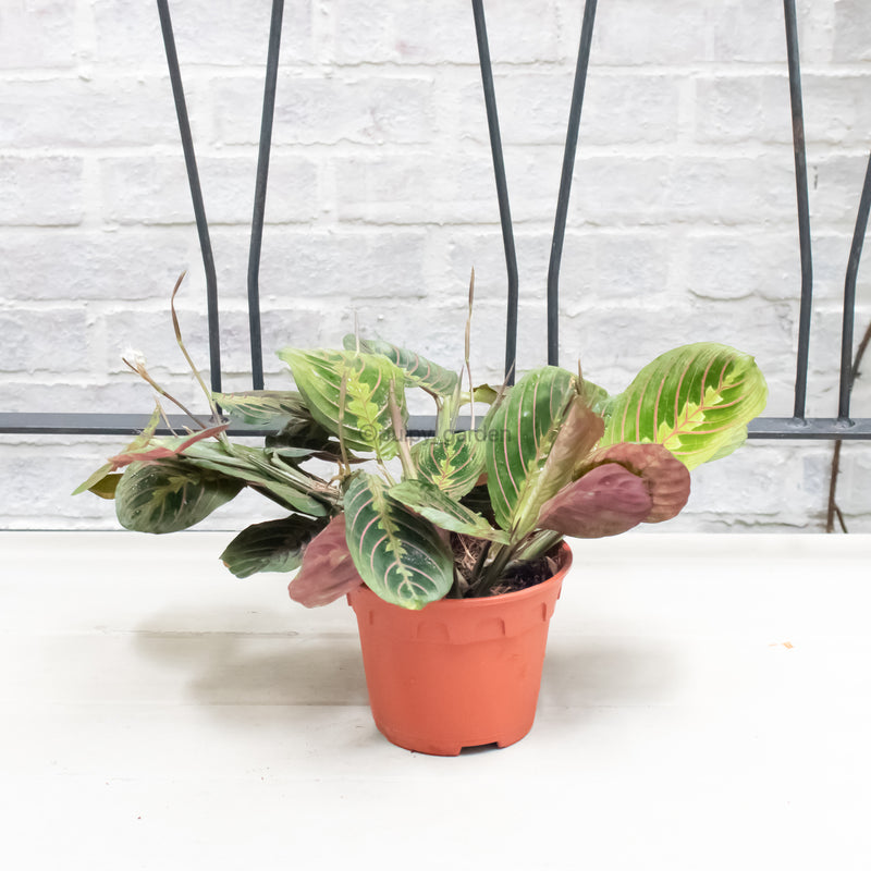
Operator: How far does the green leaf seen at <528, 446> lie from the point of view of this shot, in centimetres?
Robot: The depth is 64.9 cm.
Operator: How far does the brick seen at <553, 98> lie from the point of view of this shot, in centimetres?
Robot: The depth is 137.5 cm.
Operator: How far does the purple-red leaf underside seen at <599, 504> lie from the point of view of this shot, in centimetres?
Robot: The depth is 62.4 cm.
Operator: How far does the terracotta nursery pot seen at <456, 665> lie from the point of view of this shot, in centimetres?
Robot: The depth is 68.5 cm.
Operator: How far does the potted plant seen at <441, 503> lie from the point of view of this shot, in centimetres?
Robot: The depth is 64.0 cm.
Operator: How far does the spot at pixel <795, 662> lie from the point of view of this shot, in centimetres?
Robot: The depth is 80.3 cm.
